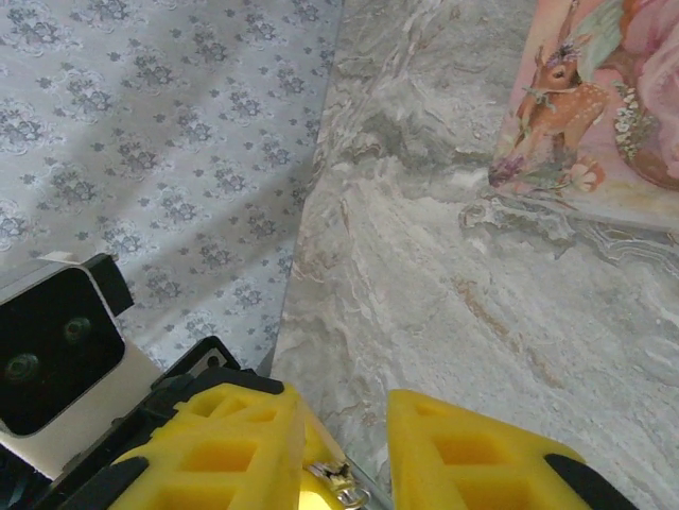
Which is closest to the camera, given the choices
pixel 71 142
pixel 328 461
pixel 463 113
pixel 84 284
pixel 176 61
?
pixel 328 461

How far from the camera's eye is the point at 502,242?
334mm

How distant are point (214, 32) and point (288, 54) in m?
0.115

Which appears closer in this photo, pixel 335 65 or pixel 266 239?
pixel 335 65

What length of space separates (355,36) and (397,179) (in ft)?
0.813

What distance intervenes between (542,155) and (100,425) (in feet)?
0.781

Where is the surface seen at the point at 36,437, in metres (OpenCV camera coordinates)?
(-0.095, 0.057, 0.128)

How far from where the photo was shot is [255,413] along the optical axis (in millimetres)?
81

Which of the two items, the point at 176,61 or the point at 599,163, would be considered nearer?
the point at 599,163

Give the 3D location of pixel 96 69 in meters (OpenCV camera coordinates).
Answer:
(-0.309, -0.234, 0.517)

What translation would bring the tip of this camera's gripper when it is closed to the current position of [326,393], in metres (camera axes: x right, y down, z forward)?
(-0.019, 0.133, 0.412)

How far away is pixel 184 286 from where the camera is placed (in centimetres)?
61.7

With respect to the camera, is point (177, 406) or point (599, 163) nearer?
point (177, 406)

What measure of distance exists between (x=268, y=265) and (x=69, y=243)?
28.1 centimetres

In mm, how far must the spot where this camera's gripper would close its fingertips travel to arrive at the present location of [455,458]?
28

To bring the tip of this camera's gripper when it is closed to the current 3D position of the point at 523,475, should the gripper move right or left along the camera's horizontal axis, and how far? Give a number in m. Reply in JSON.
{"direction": "right", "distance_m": 0.025}

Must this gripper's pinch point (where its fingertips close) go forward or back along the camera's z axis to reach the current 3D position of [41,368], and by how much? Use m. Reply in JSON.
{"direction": "forward", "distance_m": 0.033}

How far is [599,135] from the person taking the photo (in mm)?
200

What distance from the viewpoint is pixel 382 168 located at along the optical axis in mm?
478

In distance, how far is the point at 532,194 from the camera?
22.3 centimetres

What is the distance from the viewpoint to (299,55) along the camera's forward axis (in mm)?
659

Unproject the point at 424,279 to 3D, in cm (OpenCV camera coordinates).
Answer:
(8.1, 2.3, 39.8)

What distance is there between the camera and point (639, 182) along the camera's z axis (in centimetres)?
18.3

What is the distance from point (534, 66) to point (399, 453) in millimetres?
233

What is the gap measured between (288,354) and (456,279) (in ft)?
1.042

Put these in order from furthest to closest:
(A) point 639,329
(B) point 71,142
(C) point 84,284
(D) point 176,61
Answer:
(D) point 176,61 > (B) point 71,142 > (A) point 639,329 > (C) point 84,284

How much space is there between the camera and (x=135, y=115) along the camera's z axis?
1.800ft
